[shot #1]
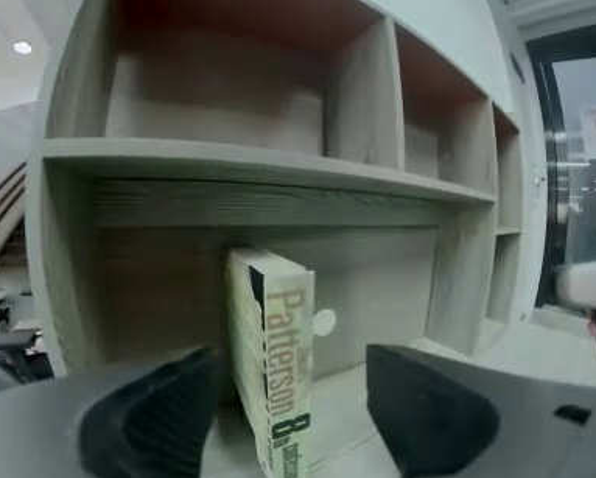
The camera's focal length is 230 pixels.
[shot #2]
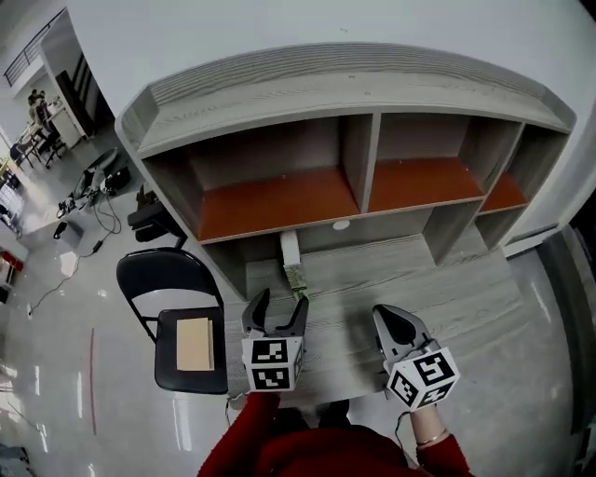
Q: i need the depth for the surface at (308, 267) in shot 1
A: 0.348 m
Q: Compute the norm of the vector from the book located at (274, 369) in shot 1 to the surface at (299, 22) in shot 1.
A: 0.370 m
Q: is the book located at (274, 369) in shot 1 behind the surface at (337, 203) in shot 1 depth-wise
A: no
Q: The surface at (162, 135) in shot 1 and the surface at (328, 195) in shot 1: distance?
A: 0.231 m
